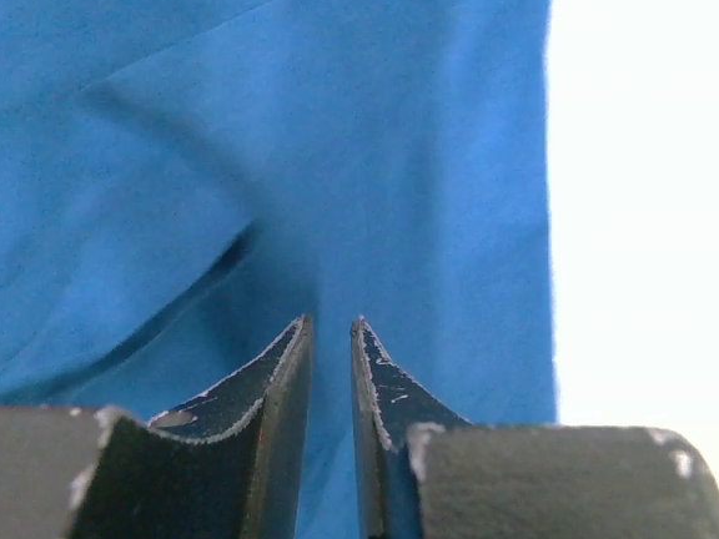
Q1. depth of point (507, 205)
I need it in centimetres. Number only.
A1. 19.8

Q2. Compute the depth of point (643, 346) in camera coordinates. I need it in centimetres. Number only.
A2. 21.6

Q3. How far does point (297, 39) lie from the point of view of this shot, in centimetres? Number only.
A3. 19.3

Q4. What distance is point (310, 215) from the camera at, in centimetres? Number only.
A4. 18.5

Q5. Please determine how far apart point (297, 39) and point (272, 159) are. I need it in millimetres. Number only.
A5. 51

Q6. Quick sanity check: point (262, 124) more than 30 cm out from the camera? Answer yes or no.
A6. no

